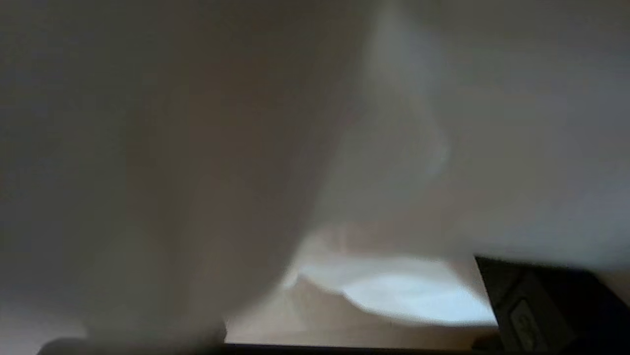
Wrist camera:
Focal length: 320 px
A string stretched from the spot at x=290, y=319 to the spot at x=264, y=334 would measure 65 mm.
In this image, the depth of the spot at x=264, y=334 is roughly 659 mm.
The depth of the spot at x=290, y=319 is 653 mm.
